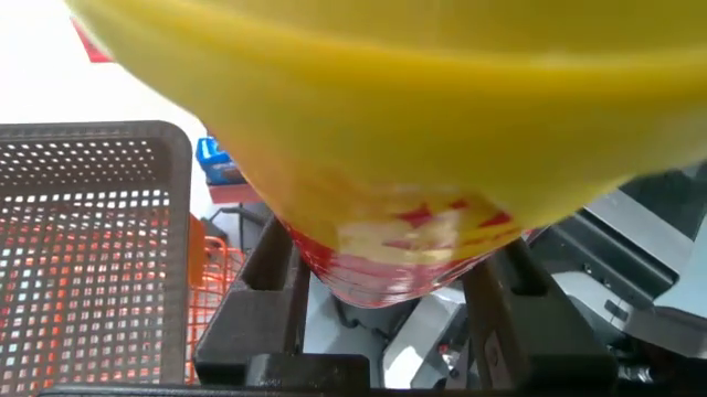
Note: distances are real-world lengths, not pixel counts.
Point (x=240, y=194) and point (x=637, y=276) are sixty-two centimetres apart.
The distance separating point (x=621, y=279) and point (x=599, y=242) is roughly five centimetres.
From the lens, point (x=90, y=372) is about thirty-two centimetres away.
Relative to the camera, point (x=637, y=276) sits at a depth of forty-two centimetres.
Point (x=599, y=242) sits forty-four centimetres from the camera.
